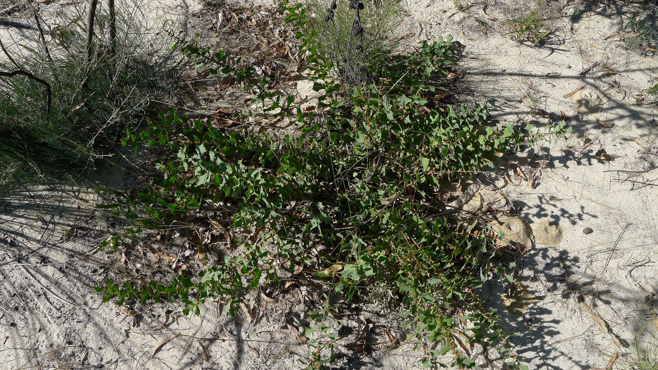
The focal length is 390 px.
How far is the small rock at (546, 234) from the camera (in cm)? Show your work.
Endpoints: (533, 232), (562, 232)
True size ≈ 19.3 cm
Size in pixels = 562 - 533 = 29 px
Distance from the camera = focal length · true size / size in pixels = 390 · 19.3 / 29 = 259.6 cm
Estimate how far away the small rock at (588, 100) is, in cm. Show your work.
Endpoints: (571, 101), (603, 101)
True size ≈ 24.1 cm
Size in pixels = 603 - 571 = 32 px
Distance from the camera = focal length · true size / size in pixels = 390 · 24.1 / 32 = 293.7 cm
